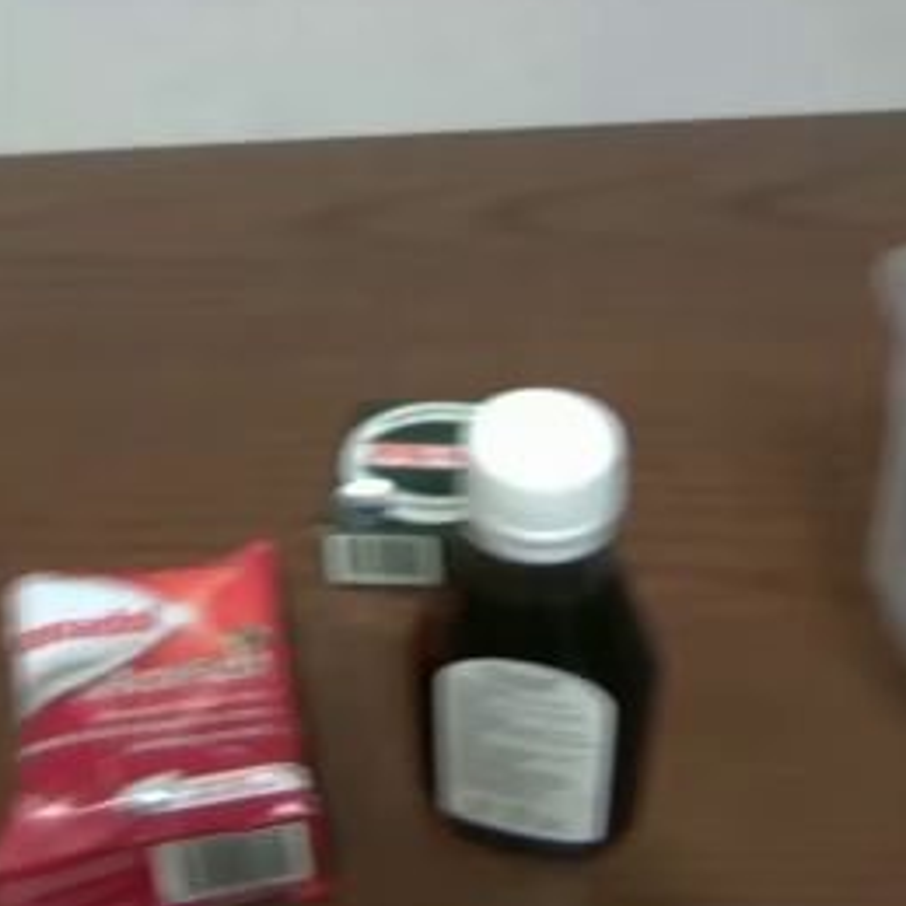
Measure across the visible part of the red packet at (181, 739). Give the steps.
True span ≈ 6.3 cm
Edges: (14, 763), (301, 722)
Span in pixels = √((301 − 14)² + (763 − 722)²) = 290 px
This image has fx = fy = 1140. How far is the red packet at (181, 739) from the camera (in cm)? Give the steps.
Depth = focal length × true span ÷ span in pixels = 1140 × 6.3 ÷ 290 = 24.8 cm
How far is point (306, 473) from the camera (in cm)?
38.2
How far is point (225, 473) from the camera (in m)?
0.384
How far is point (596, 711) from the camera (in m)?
0.229
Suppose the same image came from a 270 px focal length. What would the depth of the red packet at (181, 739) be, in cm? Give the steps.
Depth = focal length × true span ÷ span in pixels = 270 × 6.3 ÷ 290 = 5.9 cm
